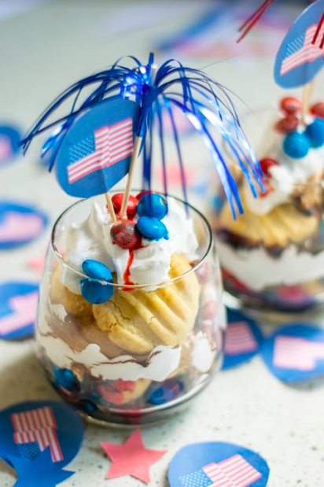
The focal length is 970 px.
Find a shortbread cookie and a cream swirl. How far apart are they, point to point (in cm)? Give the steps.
Shortbread cookie: at (152, 312), depth: about 42.0 cm
Cream swirl: at (119, 257), depth: about 42.3 cm
Gap in the image plane: about 2.8 cm
Depth gap = 42.3 - 42.0 = 0.3 cm
Distance = sqrt(gap in the image plane^2 + depth gap^2) = sqrt(2.8^2 + 0.3^2) = 2.8 cm
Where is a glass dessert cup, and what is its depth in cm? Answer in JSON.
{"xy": [130, 332], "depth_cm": 41.6}
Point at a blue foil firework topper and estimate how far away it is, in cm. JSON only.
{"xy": [141, 117], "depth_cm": 40.5}
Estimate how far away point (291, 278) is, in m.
0.508
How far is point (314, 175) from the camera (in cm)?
49.9
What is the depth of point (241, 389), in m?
0.480
